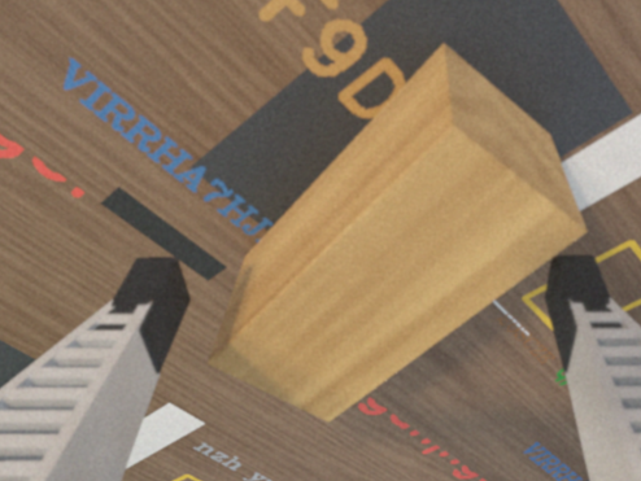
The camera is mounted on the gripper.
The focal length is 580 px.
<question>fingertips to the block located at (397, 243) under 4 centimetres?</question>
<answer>yes</answer>
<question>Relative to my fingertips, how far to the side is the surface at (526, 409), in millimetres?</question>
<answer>50 right</answer>
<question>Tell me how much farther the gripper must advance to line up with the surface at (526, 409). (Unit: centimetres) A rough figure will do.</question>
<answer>3</answer>
